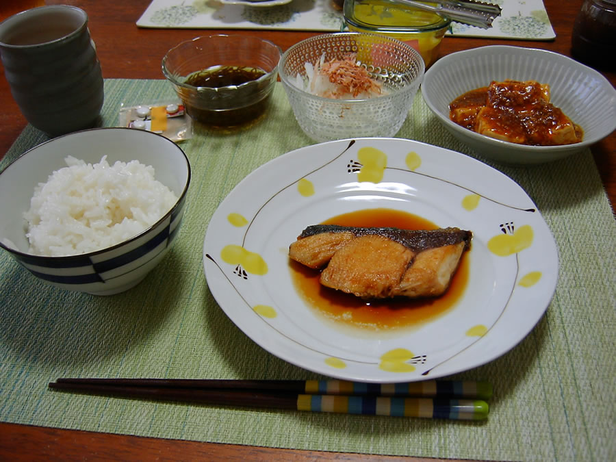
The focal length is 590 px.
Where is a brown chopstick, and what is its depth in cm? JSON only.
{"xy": [278, 398], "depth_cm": 32.1}
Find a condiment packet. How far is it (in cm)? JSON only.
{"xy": [158, 119], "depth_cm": 50.1}
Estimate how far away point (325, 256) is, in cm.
37.2
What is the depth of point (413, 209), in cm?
40.6
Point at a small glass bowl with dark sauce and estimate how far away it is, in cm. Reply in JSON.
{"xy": [224, 77], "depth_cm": 50.5}
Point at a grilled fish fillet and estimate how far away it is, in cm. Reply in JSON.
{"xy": [382, 259], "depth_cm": 36.1}
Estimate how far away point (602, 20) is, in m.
0.504
